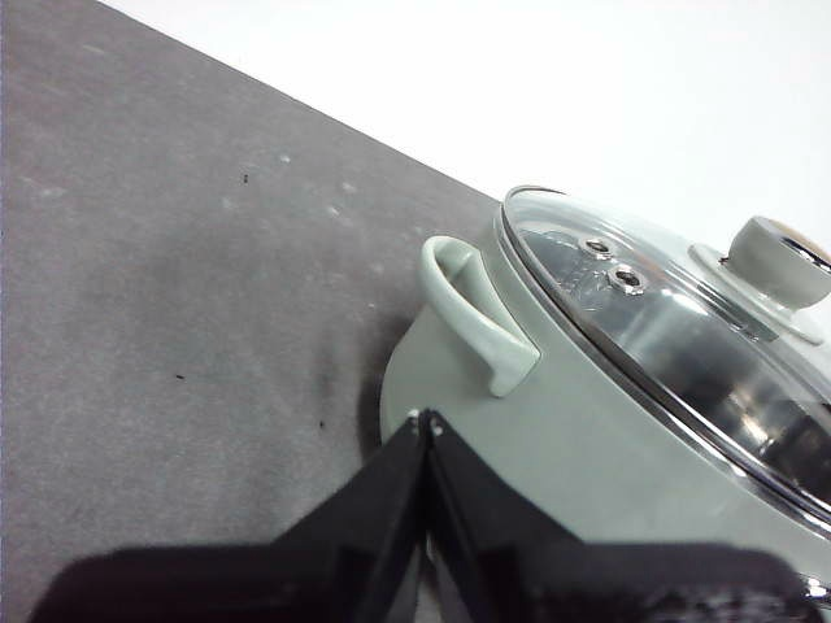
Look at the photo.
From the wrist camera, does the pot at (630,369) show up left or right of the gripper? right
